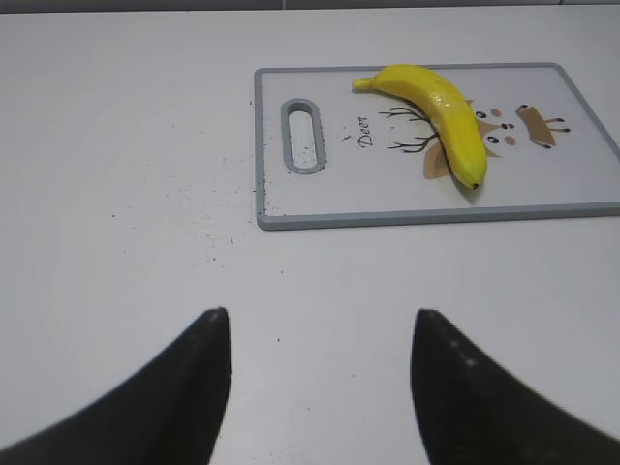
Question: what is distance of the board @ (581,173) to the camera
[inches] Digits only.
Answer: 17.7

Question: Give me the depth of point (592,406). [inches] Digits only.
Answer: 12.7

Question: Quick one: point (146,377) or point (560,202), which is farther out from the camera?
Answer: point (560,202)

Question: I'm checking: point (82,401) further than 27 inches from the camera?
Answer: no

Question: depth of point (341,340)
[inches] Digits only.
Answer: 13.8

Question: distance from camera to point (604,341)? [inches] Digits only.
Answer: 13.8

